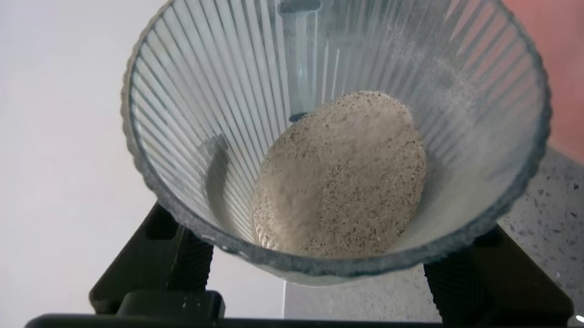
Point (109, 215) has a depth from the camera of 0.542 metres.
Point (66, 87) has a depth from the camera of 0.467 metres.
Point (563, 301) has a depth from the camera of 0.063 metres.
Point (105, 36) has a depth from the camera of 0.466 metres.
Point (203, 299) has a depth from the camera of 0.061 metres.
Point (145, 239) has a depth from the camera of 0.078 metres.
